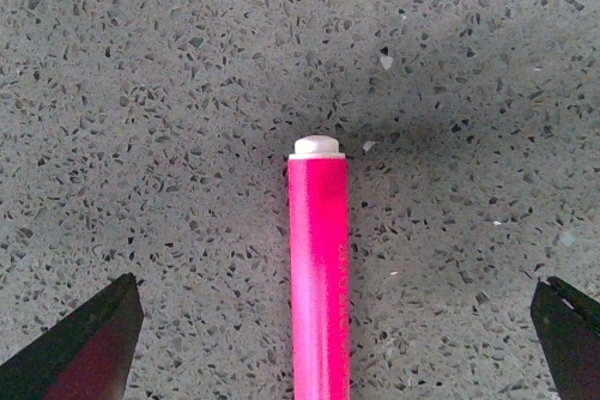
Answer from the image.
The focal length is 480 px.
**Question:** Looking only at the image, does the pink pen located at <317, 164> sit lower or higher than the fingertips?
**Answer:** higher

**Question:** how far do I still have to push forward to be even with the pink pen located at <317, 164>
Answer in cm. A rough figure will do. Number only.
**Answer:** 3

